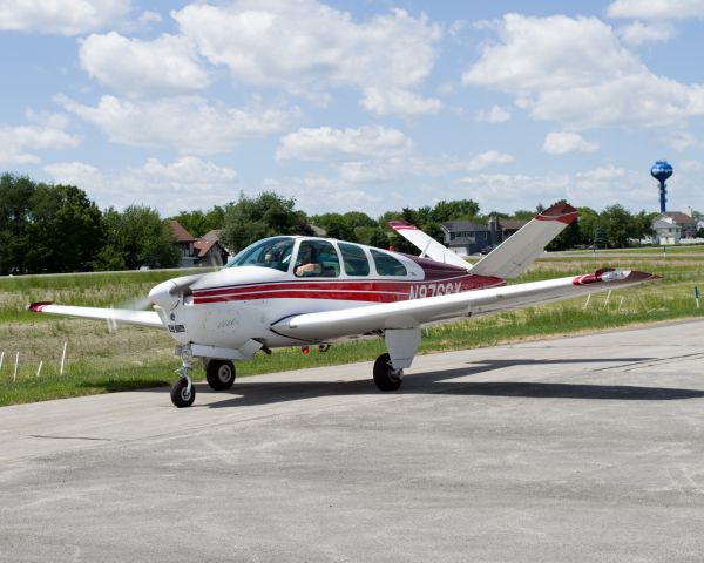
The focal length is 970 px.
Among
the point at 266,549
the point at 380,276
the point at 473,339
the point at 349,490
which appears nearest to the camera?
the point at 266,549

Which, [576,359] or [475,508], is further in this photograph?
[576,359]

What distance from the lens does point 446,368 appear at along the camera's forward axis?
1941cm

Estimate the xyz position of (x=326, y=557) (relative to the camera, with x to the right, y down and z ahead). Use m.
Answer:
(-0.17, 1.89, 6.62)

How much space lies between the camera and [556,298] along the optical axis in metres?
15.7

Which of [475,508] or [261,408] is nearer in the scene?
[475,508]

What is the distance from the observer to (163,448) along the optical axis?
11.3m

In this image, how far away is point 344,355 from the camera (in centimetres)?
2302

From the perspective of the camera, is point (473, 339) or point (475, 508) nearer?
point (475, 508)

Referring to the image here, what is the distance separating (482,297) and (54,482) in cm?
746

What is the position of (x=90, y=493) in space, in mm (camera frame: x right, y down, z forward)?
(-2402, 1949, 8922)

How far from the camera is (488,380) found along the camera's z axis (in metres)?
16.9

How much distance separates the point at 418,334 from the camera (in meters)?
16.2

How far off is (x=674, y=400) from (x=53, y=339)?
2973 centimetres

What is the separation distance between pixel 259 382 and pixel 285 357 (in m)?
5.16

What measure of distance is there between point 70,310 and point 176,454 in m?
9.38

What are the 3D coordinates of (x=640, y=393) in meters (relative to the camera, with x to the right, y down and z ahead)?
(4.25, 1.65, 14.29)

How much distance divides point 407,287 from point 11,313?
111 ft

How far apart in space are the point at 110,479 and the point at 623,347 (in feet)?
48.2

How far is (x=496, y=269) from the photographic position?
1836 cm

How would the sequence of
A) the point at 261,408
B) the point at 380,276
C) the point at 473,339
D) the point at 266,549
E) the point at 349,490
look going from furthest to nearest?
the point at 473,339 > the point at 380,276 > the point at 261,408 > the point at 349,490 > the point at 266,549

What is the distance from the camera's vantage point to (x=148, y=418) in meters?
14.0

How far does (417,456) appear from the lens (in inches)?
399
